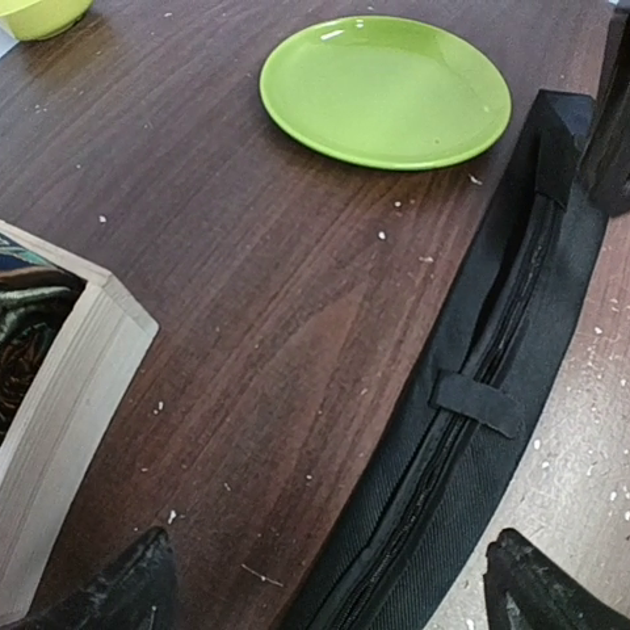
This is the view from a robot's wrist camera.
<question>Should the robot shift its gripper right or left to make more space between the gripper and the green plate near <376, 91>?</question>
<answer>Left.</answer>
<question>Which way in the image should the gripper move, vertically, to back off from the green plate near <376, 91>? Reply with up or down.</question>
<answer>Down.</answer>
